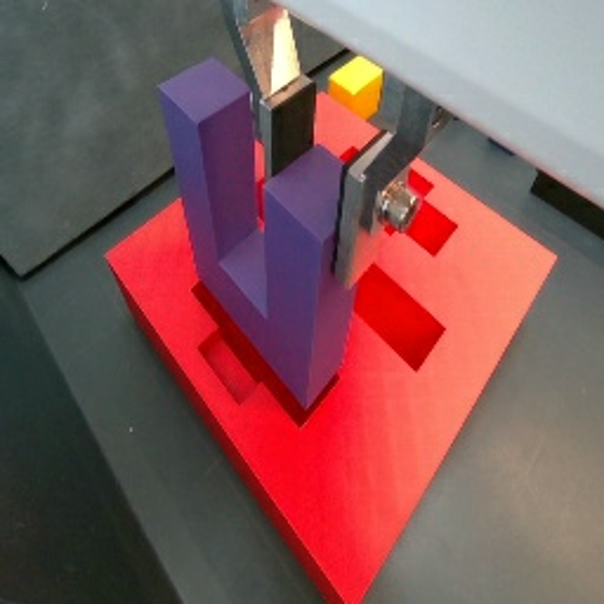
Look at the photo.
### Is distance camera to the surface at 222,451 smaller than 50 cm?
yes

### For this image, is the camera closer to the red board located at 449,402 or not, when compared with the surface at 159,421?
yes

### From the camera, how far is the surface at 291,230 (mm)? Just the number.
134

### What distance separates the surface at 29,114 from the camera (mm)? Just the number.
316

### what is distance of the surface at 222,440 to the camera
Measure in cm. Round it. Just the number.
22

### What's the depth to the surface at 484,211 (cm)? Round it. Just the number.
28

